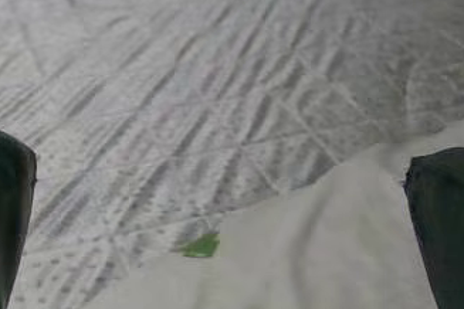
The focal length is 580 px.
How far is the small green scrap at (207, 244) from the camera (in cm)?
43.5
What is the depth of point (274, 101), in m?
0.786
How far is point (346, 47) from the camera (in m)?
0.913
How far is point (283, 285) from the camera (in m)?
0.355
